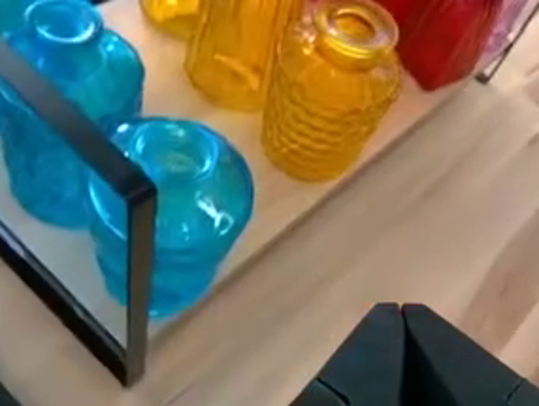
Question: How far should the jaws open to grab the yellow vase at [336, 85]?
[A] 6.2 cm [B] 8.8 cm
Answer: A

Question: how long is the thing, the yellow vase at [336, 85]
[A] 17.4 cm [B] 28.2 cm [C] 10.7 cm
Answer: C

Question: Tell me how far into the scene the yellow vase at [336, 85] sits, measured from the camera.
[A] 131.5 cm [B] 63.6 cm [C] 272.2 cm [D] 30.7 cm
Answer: D

